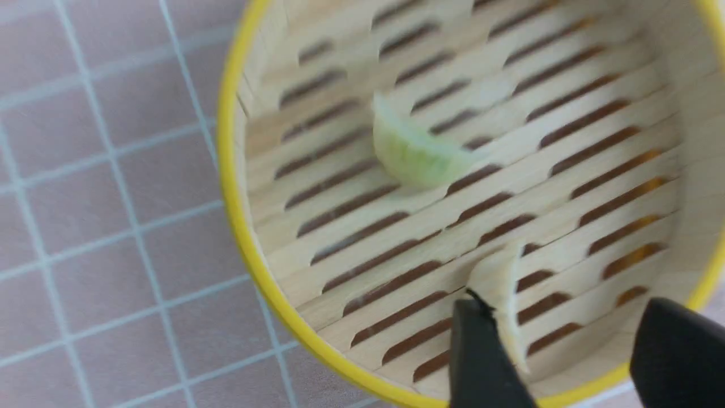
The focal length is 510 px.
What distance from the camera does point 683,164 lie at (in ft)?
0.736

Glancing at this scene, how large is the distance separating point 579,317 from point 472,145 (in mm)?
89

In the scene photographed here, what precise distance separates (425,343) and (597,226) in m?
0.094

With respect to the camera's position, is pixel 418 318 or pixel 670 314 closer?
pixel 670 314

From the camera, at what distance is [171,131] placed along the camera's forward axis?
0.243m

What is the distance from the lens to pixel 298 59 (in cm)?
22.4

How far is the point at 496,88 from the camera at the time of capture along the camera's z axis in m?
0.233

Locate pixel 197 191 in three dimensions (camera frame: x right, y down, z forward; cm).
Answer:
(-8.0, -0.9, 24.4)

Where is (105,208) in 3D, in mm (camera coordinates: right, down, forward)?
(-122, -1, 240)

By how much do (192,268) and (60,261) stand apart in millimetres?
60

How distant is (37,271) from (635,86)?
0.287 m

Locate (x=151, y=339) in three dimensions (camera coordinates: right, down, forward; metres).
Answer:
(-0.101, 0.061, 0.241)

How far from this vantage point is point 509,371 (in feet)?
0.289

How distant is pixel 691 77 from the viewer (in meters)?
0.218

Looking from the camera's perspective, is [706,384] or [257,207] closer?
[706,384]

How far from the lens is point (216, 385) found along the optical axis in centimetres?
24.3

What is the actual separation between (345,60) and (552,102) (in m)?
0.097

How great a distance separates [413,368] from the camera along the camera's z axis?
0.221m

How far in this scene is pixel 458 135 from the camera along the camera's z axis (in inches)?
9.04

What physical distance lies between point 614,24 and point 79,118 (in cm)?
25.1

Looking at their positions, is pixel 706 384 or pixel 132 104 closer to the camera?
pixel 706 384
